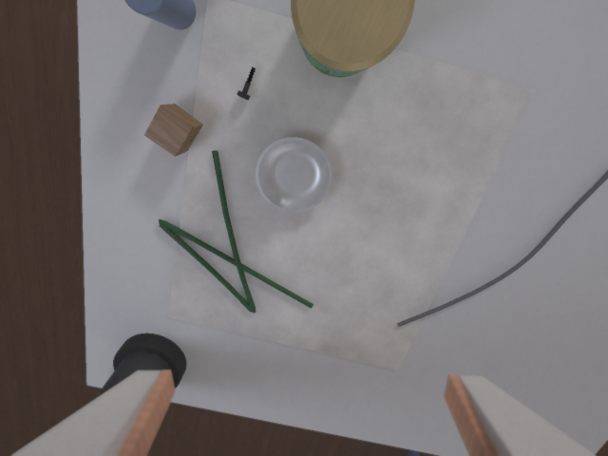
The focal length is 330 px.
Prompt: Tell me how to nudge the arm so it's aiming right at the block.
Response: Left 12.5 cm / up 2.8 cm

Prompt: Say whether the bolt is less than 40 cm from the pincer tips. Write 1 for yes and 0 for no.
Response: 1

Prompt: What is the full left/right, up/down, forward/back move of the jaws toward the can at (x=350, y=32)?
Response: Right 2.3 cm / up 9.3 cm / forward 17.6 cm

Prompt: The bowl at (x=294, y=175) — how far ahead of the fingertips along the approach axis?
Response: Approx. 28.2 cm

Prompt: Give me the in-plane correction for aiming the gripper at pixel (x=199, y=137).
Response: Left 11.3 cm / up 1.7 cm

